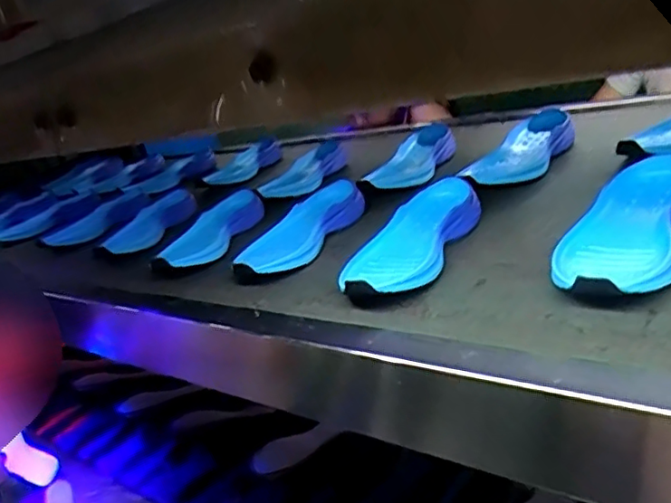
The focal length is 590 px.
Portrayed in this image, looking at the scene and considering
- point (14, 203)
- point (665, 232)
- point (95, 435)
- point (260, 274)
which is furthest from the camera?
point (14, 203)

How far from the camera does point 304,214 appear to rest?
838 millimetres

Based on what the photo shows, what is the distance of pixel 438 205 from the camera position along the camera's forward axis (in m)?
0.716

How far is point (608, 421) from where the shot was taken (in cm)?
86.6

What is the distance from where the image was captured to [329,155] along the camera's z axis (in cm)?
112.6

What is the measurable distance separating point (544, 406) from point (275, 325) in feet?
1.739

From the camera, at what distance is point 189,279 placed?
0.802 m

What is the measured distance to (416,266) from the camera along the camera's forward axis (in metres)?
0.599

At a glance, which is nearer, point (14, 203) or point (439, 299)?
point (439, 299)

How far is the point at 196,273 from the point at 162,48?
1.655ft

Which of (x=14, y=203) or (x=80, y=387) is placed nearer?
(x=80, y=387)

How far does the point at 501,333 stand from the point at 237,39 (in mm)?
308

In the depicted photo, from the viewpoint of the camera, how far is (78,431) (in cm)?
147.6

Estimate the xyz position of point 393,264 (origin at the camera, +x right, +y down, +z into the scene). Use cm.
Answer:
(6.1, 1.4, 63.1)

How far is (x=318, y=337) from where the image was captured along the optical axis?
550mm

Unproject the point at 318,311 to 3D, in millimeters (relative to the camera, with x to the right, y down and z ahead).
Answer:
(-18, 62, 606)

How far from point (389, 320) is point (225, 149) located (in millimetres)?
1206

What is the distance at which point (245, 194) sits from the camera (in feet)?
3.169

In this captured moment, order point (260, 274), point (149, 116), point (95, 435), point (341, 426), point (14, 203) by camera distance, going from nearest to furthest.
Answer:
point (149, 116)
point (260, 274)
point (341, 426)
point (95, 435)
point (14, 203)

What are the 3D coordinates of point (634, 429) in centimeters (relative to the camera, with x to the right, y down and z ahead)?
(41.2, 24.6, 85.0)

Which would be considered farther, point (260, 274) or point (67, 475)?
point (67, 475)

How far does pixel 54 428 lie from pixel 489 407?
1.117 metres

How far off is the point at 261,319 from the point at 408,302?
6.26 inches
